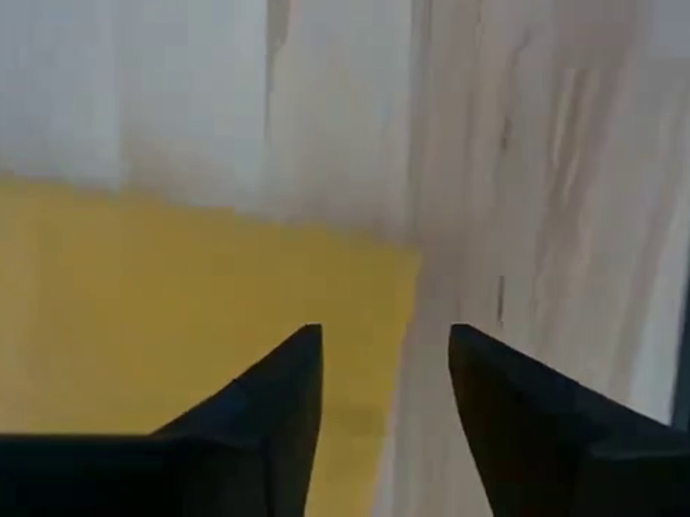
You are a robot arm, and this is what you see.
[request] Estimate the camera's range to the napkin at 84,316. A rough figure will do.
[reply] around 14 cm
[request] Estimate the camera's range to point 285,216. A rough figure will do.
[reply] around 15 cm
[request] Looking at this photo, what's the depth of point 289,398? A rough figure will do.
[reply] around 8 cm
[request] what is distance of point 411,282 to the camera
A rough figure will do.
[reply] around 15 cm
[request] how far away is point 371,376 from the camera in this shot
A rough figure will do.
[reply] around 15 cm
